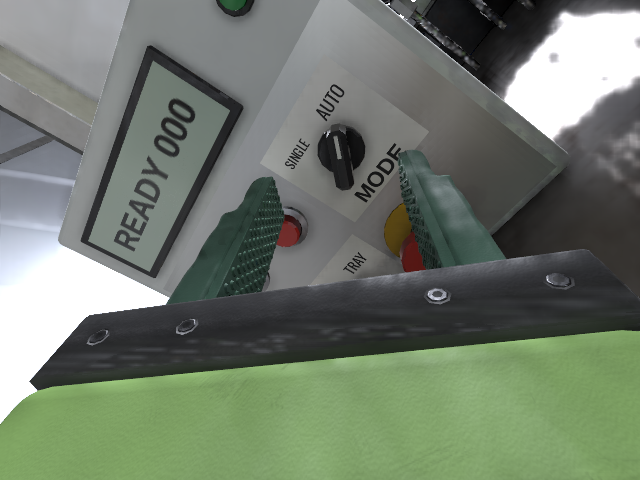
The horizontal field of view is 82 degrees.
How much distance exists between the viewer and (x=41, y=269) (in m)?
1.69

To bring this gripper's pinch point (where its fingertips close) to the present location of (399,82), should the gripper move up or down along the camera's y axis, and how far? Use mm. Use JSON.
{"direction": "up", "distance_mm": 65}

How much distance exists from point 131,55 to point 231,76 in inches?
2.34

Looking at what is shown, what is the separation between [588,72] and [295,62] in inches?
9.33

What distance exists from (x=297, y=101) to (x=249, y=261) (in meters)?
0.13

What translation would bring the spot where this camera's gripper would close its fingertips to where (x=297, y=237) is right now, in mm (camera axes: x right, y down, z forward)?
(-25, 25, 73)

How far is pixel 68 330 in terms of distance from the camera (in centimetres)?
156.7

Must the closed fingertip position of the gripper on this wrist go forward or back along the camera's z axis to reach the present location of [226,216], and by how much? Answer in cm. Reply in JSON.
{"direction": "back", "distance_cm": 3.5}

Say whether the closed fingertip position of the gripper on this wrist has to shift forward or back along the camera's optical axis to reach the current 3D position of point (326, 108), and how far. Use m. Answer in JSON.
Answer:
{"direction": "forward", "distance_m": 0.039}

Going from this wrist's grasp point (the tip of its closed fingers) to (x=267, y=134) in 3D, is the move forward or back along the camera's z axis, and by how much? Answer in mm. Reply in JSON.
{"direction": "forward", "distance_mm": 50}

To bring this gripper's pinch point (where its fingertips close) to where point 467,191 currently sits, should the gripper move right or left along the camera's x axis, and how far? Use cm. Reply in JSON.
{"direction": "right", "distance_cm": 9.0}

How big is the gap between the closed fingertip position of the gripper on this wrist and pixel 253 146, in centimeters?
8.3

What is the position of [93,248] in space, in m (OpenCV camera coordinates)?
(-0.180, 0.007, 0.290)

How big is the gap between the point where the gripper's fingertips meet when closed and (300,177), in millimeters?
69

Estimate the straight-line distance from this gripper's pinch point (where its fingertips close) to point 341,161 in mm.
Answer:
32

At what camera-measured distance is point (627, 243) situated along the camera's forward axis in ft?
0.62

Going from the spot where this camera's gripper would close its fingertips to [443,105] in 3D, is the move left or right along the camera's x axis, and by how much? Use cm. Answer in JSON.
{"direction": "right", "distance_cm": 6.5}

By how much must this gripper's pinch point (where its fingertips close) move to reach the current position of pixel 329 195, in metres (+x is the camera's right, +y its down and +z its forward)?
(-0.003, -0.004, 0.069)

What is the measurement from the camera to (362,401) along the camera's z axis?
0.169ft

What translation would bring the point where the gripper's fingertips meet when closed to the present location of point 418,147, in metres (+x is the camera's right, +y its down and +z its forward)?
(0.053, -0.032, 0.048)
